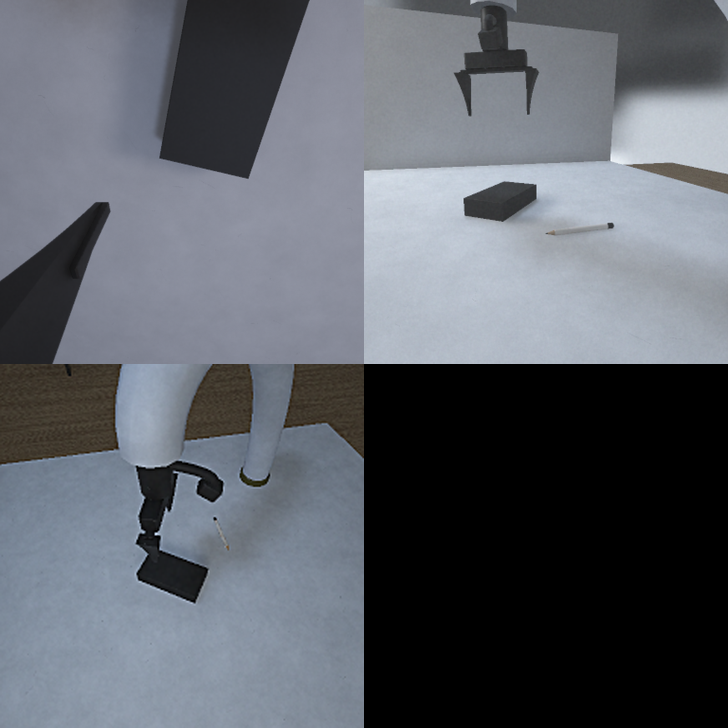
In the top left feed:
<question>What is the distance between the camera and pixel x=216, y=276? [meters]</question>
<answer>0.366</answer>
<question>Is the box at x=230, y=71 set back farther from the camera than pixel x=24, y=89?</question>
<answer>Nope.</answer>
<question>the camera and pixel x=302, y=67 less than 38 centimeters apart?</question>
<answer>Yep.</answer>
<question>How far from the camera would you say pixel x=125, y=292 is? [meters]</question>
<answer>0.395</answer>
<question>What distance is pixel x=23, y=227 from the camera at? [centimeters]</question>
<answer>36.2</answer>
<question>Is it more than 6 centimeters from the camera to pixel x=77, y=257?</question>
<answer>Yep.</answer>
